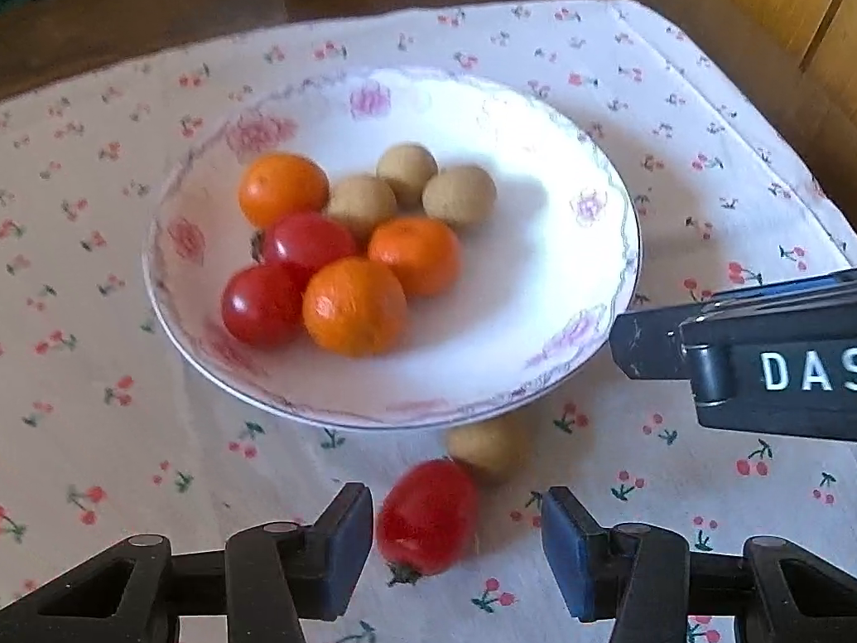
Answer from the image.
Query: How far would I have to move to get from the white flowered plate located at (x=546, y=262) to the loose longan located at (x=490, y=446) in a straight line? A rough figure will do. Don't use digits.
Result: Eighty-nine millimetres.
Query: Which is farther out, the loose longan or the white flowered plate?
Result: The white flowered plate.
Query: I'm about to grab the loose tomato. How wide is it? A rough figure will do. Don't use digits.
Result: Twenty-nine millimetres.
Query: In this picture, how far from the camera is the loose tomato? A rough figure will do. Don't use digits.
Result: One hundred seventy-six millimetres.
